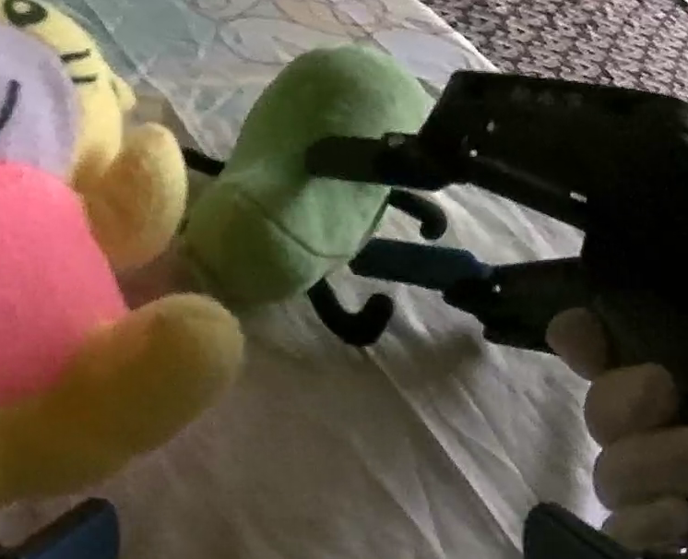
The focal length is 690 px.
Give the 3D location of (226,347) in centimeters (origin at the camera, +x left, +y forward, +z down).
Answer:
(2.8, 16.2, 1.6)

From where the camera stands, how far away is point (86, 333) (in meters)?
0.163

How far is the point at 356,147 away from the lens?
0.229m

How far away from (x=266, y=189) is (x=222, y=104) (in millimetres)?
141

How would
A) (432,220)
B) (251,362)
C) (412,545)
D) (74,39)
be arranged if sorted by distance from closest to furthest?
(74,39) → (412,545) → (251,362) → (432,220)

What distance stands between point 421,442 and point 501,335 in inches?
2.18

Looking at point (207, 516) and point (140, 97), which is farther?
point (140, 97)

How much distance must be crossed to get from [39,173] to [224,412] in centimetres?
11.3

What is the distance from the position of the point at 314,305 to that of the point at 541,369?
102mm

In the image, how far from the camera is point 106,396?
0.155m

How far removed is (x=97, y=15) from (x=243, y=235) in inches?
9.78

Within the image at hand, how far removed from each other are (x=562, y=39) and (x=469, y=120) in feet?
2.135

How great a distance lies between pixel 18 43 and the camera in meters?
0.178

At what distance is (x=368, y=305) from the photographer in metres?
0.276

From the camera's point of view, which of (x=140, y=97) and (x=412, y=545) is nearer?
(x=412, y=545)

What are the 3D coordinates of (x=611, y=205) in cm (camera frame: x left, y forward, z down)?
(-7.5, 18.1, -2.2)

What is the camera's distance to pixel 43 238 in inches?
6.45

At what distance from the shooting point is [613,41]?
0.799 metres

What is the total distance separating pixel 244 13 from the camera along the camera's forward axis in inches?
16.25

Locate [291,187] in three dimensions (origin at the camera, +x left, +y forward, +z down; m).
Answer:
(0.018, 0.234, -0.032)

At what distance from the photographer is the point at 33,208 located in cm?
16.6

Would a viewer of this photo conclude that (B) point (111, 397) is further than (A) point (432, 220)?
No

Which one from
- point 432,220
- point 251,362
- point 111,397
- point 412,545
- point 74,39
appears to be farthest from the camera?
point 432,220
